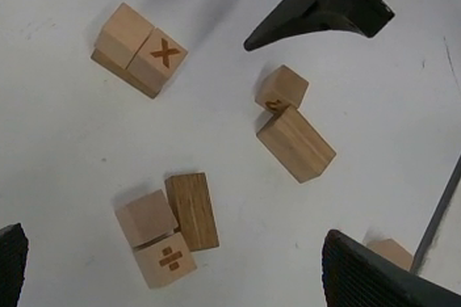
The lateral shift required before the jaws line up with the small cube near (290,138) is 8.6 cm to the right.
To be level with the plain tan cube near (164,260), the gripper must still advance 10.4 cm.
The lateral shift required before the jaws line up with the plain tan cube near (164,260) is 1.4 cm to the left.
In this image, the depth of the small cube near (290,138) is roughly 42.9 cm.
